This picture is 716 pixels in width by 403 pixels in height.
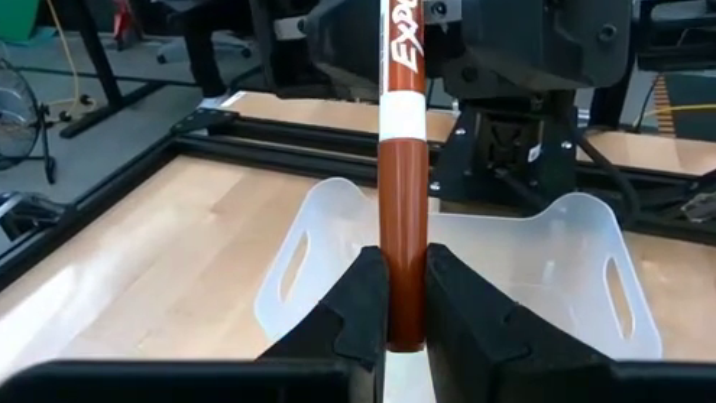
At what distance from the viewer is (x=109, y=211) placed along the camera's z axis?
1.502 feet

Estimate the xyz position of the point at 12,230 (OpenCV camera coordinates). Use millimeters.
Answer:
(-293, 24, 397)

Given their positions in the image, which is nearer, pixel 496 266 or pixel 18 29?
pixel 496 266

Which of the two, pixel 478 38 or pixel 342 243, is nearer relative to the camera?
pixel 478 38

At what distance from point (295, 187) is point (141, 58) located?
3204 millimetres

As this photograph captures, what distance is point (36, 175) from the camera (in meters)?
2.118

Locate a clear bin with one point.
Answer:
(589, 257)

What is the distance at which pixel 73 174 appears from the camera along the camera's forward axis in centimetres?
209.7

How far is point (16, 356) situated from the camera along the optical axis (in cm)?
33.3

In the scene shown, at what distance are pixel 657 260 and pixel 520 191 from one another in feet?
0.359

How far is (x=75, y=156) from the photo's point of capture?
7.295 feet

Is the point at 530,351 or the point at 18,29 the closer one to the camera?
the point at 530,351

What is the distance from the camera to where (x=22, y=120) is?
207.7 centimetres

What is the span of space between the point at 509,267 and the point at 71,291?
343mm

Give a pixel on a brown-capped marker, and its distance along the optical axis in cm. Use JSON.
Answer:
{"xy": [401, 98], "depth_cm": 11.0}

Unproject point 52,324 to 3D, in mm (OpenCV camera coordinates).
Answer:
(-229, 92, 353)

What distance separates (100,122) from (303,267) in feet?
8.614

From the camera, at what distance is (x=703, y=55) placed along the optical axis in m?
0.165

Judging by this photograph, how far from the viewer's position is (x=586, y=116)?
0.484m
